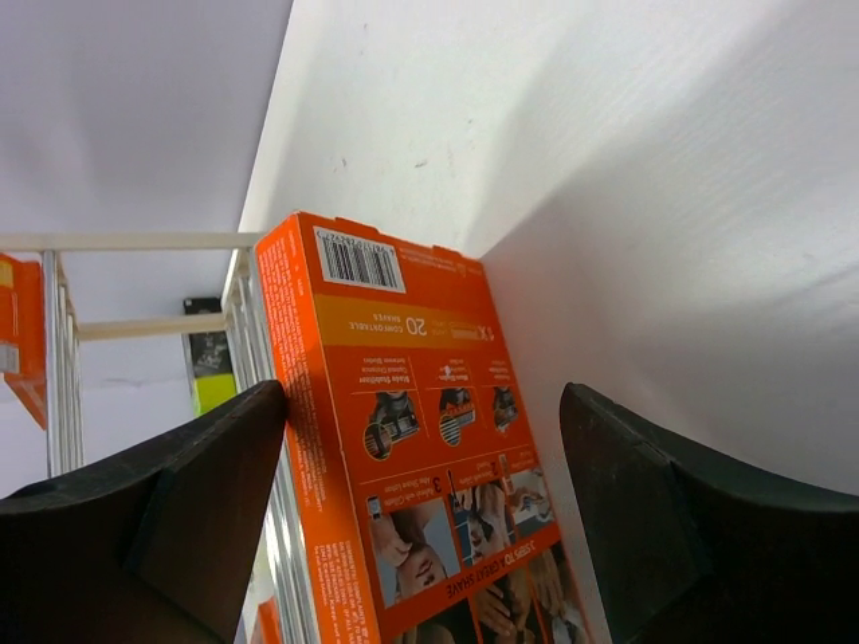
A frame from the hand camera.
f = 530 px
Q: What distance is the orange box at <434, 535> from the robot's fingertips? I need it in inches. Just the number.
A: 1.6
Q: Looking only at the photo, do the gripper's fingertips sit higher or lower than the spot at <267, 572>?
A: higher
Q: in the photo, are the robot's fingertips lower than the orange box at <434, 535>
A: no
